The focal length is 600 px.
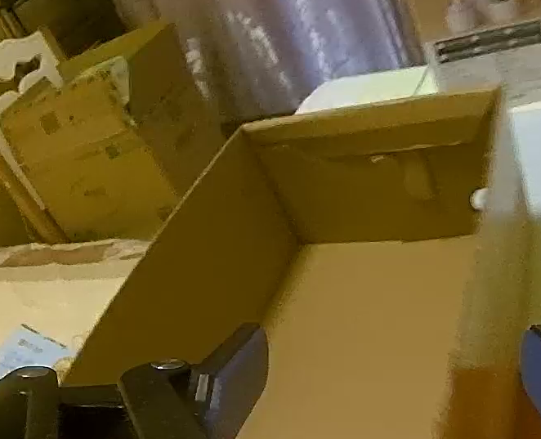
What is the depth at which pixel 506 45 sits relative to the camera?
1.783 feet

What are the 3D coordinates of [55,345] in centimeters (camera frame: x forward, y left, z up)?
(86.9, 32.7, -18.7)

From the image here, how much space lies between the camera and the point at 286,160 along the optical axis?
48.8 cm

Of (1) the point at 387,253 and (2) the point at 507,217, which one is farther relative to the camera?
(1) the point at 387,253

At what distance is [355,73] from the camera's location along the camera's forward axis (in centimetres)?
172.7

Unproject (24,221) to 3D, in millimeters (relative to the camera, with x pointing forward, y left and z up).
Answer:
(1524, 651, -13)

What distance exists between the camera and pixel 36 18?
5.566ft

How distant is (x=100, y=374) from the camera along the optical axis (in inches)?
13.54

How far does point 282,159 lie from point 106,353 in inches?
8.49

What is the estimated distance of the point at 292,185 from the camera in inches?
19.86

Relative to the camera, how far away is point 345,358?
1.391ft

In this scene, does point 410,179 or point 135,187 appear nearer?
point 410,179

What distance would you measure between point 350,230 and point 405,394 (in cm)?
17.1

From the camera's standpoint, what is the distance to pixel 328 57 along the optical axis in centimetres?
173.3

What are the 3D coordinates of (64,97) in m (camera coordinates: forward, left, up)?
(1.196, 0.432, 0.240)

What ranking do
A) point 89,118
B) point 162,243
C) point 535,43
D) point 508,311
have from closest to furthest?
1. point 508,311
2. point 162,243
3. point 535,43
4. point 89,118

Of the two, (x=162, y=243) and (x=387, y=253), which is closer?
(x=162, y=243)

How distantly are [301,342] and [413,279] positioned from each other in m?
0.098

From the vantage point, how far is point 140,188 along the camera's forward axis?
1.266m

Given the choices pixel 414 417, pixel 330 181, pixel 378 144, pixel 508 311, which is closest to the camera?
pixel 508 311

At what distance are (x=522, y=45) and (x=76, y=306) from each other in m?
0.971

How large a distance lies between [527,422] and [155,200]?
1.040 meters

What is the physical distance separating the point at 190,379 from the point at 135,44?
4.039ft
